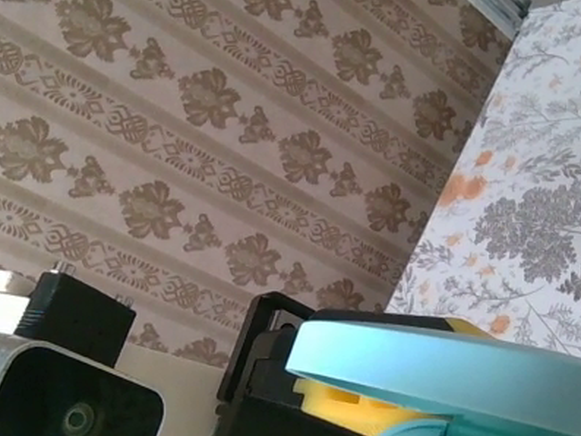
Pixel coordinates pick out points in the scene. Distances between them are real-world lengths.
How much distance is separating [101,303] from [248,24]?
59.0 centimetres

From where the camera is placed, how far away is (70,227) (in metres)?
0.621

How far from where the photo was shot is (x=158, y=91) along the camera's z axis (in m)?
0.642

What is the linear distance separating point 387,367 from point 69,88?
1.994ft

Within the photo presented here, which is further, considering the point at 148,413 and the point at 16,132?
the point at 16,132

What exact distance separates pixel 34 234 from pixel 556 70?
0.591 meters

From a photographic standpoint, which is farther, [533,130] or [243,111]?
[243,111]

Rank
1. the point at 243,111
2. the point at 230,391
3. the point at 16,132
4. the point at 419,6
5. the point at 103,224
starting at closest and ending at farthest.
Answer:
1. the point at 230,391
2. the point at 16,132
3. the point at 103,224
4. the point at 243,111
5. the point at 419,6

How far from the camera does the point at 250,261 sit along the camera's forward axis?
2.302 ft

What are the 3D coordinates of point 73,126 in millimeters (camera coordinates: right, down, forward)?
(-224, -93, 613)

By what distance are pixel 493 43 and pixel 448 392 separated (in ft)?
2.732

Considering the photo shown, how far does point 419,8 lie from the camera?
0.755 m

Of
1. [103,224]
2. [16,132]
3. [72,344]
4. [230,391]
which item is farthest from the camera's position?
[103,224]

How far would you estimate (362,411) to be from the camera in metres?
0.120

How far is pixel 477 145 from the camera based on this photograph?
691mm

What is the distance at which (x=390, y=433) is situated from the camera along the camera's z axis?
0.103 metres

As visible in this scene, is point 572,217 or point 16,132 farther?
point 16,132

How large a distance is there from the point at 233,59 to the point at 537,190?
0.363 metres

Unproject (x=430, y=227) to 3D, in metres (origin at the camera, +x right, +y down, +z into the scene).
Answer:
(0.172, 0.012, 0.695)

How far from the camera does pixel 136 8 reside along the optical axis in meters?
0.626

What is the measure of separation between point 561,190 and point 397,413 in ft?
1.638

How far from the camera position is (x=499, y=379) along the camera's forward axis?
6.0 centimetres

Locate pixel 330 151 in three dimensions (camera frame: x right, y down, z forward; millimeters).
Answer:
(50, -82, 727)
